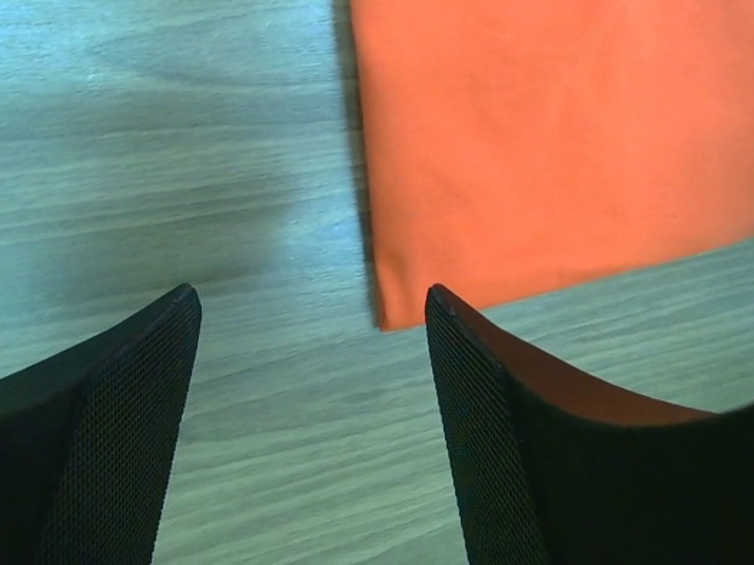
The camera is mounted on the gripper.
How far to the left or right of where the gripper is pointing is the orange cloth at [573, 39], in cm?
right by 9.5 centimetres
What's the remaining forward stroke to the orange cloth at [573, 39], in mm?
about 105 millimetres
